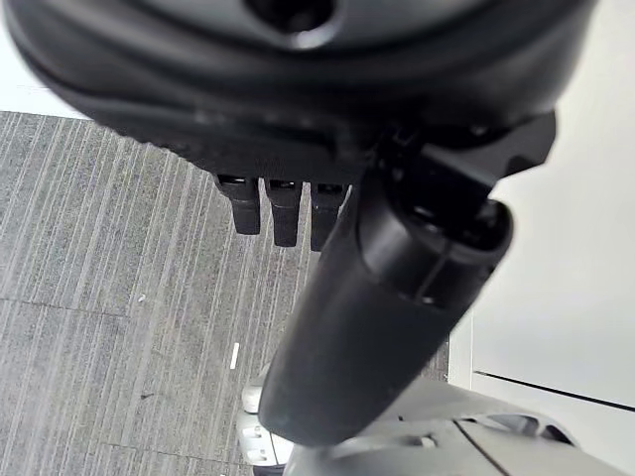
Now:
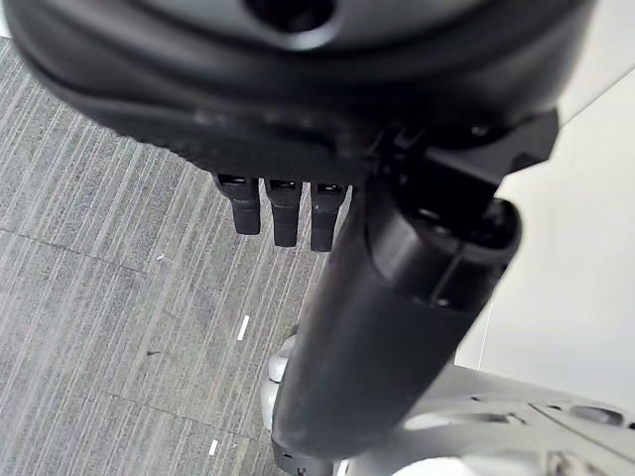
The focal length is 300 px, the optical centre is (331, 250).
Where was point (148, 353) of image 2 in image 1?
[142, 397]
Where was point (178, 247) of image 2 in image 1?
[158, 285]
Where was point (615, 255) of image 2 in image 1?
[566, 228]
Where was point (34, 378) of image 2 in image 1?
[32, 440]
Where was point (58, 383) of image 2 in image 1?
[56, 441]
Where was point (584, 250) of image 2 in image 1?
[540, 227]
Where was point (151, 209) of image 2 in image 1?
[126, 252]
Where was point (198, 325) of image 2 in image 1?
[189, 360]
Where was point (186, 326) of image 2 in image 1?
[177, 364]
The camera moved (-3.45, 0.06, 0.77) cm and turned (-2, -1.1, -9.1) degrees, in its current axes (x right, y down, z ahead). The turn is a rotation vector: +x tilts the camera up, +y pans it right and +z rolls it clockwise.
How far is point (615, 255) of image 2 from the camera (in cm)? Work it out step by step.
Match in image 1: (566, 228)
Lens distortion: small
With the camera's turn undone = (566, 228) rotated by (2, 1.1, 9.1) degrees = (577, 256)
Parallax in x = 577 - 615 = -38 px
Pixels from centre = 577 - 331 = 246 px
Depth = (focal length * move right - pixels from centre * move ahead) / parallax = (300 * (-3.45) - 246 * 0.77) / (-38) = (-1035 - 189.42) / (-38) = -1224.42 / (-38) = 32.2 cm
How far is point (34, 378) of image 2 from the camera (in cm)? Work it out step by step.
Match in image 1: (32, 440)
Lens distortion: too large to triangulate
Depth by eye: about 59.6 cm
